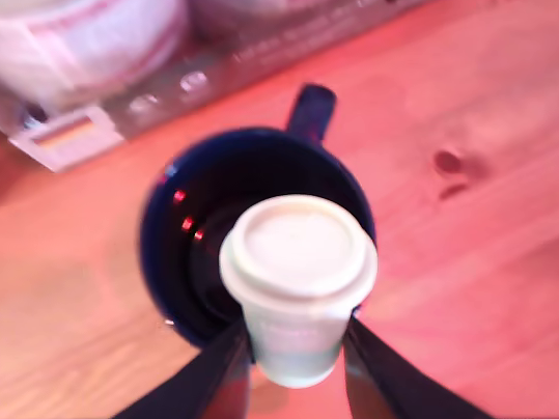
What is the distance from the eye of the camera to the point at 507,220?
25.5 cm

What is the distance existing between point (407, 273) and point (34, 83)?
0.189 m

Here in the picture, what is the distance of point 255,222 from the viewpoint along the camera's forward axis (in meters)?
0.102

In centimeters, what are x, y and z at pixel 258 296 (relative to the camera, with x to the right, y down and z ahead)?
(-0.4, 1.7, 9.3)

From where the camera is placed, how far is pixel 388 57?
10.52 inches

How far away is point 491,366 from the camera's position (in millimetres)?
240

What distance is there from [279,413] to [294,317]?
156 millimetres

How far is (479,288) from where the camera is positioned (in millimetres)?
247

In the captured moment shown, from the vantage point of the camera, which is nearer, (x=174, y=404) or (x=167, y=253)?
(x=174, y=404)

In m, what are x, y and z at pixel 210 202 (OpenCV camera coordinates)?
(-0.032, -0.003, 0.213)

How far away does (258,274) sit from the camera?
0.304 ft

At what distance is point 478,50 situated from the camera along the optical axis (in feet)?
0.897

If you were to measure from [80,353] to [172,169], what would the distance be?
4.88 inches

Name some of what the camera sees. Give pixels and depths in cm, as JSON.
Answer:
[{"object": "pale capsule", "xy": [298, 285], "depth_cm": 9.1}]

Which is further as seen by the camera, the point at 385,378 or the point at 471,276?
the point at 471,276

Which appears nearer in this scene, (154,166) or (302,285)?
(302,285)

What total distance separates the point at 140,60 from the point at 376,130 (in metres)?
0.130

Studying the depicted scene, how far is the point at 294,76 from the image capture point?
260mm
